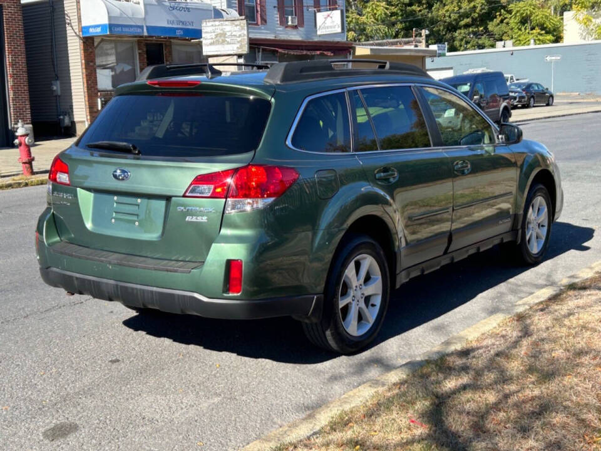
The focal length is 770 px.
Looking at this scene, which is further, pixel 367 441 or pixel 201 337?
pixel 201 337

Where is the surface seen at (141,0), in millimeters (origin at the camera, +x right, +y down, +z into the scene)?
(-5232, -7370, 25391)

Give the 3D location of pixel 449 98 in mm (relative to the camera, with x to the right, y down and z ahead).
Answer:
(1225, -1040, 6344)

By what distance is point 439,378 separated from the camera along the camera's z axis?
432cm

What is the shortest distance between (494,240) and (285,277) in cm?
277

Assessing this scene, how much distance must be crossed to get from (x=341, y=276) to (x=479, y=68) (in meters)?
58.2

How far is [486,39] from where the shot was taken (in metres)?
73.8

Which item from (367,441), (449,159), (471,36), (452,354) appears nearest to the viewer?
(367,441)

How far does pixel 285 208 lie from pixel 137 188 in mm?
894

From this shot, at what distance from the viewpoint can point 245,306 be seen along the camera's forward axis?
14.4 feet

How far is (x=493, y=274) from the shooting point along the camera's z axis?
23.6 ft

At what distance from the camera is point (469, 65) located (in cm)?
6400

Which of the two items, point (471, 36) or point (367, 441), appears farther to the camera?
point (471, 36)

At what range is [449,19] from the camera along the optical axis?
7100cm

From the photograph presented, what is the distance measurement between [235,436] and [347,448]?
69cm

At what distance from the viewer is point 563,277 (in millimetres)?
6980

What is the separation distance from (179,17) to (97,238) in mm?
23250

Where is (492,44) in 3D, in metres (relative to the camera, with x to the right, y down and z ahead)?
(18.24, -17.17, 73.50)

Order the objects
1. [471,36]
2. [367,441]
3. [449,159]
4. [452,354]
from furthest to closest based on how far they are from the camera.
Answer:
[471,36]
[449,159]
[452,354]
[367,441]

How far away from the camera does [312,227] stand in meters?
4.62

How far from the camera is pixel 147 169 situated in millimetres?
4570

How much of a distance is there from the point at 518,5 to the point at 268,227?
240ft

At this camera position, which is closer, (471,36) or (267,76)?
(267,76)
